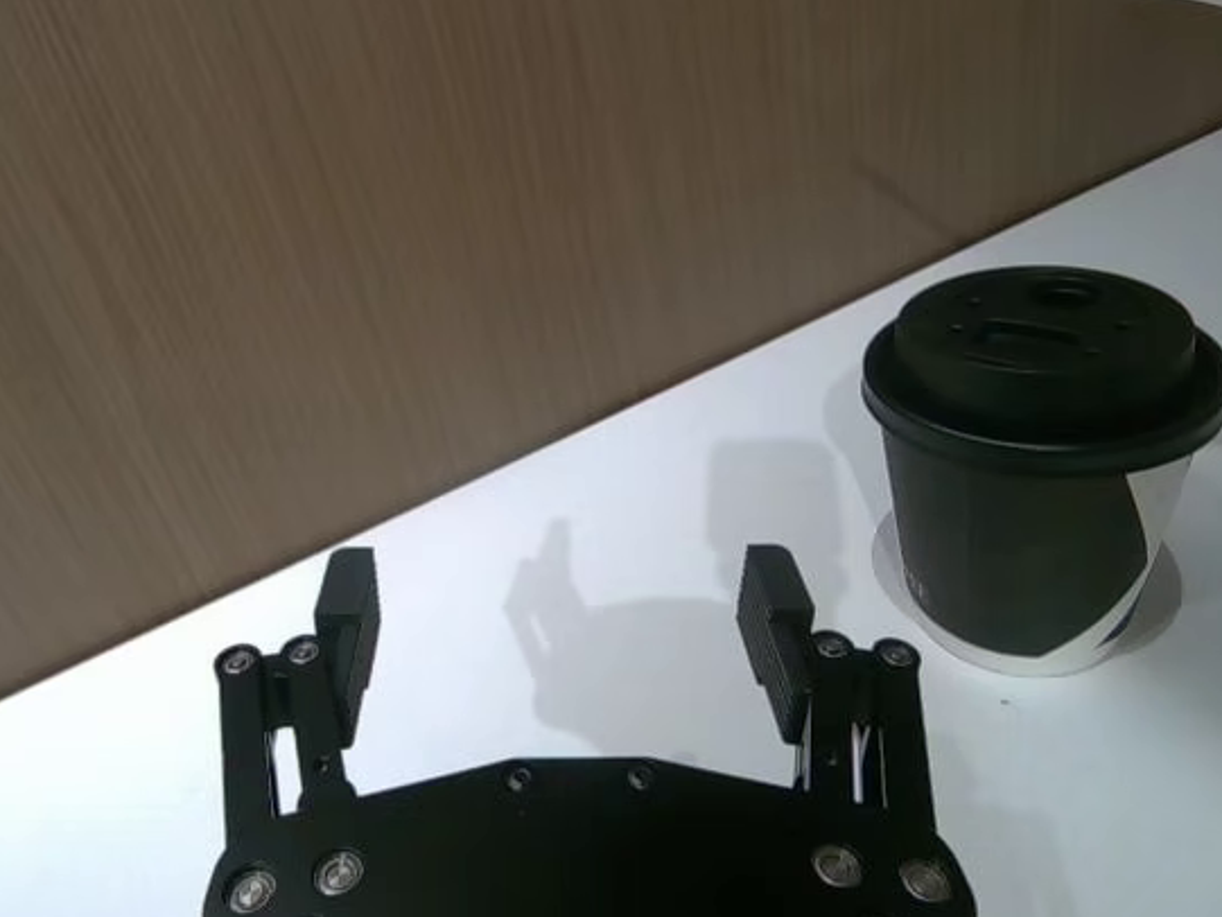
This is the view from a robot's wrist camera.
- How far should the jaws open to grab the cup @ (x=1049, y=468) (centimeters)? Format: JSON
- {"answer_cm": 8.7}
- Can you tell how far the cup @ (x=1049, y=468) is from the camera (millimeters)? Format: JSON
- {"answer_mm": 216}
